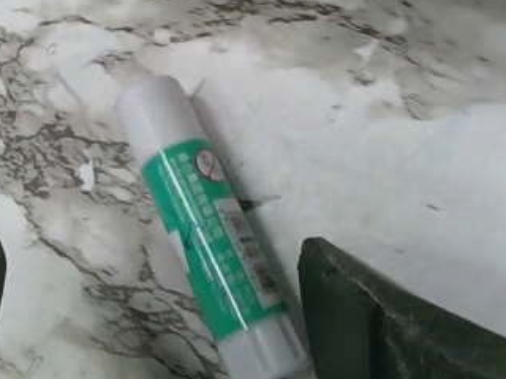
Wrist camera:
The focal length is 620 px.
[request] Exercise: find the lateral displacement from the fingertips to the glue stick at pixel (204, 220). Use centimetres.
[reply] Roughly 1.4cm to the right for the glue stick at pixel (204, 220).
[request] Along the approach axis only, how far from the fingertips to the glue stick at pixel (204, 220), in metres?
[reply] Close to 0.007m.
